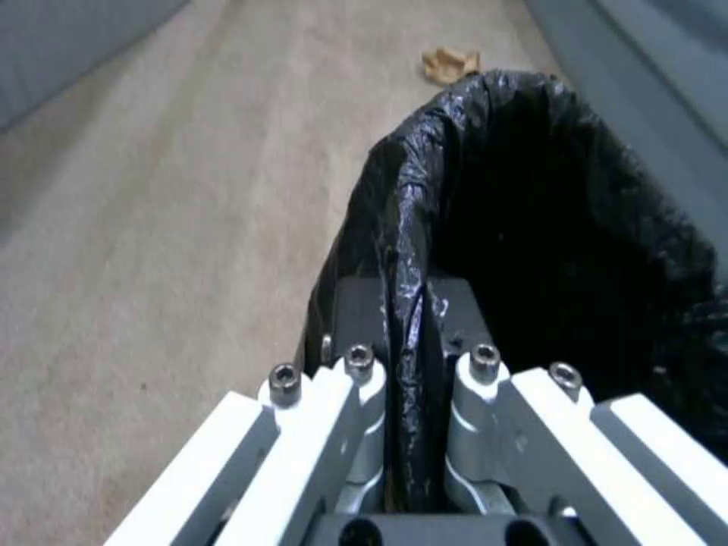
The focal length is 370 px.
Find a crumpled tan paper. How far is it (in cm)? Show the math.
Position in the image: (452, 62)
Edges: (422, 69), (480, 60)
Size in the image = √((480 - 422)² + (69 - 60)²) = 59 px
Actual size ≈ 15.6 cm
Distance from the camera = focal length · actual size / size in the image = 370 · 15.6 / 59 = 97.8 cm
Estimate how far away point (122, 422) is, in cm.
41.4
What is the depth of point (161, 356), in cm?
46.3
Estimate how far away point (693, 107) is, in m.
0.784
